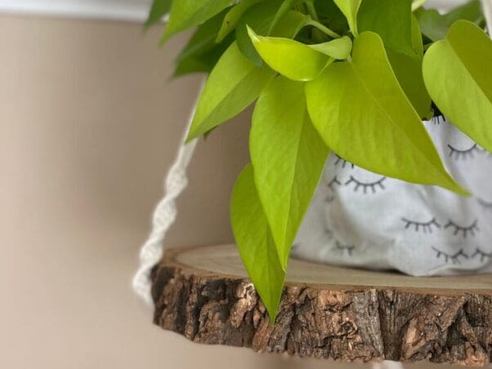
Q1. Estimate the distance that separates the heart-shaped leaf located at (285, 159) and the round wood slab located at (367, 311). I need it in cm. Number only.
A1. 9.9

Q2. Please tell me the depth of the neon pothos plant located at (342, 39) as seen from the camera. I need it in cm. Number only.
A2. 69.0

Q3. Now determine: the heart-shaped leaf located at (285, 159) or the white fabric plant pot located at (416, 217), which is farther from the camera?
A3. white fabric plant pot

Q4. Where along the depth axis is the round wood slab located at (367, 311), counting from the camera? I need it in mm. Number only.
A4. 704

